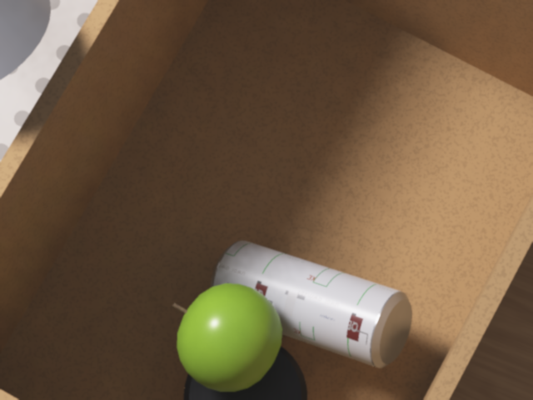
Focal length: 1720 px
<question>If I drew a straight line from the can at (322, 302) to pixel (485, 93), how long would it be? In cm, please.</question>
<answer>22.4 cm or so.</answer>
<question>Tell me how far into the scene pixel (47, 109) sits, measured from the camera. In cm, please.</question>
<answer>Maybe 103.4 cm.</answer>
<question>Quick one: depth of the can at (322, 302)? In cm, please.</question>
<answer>Somewhere near 114.2 cm.</answer>
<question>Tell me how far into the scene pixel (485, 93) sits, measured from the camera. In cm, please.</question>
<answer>Close to 125.8 cm.</answer>
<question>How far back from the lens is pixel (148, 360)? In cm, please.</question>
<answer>I'd say 121.7 cm.</answer>
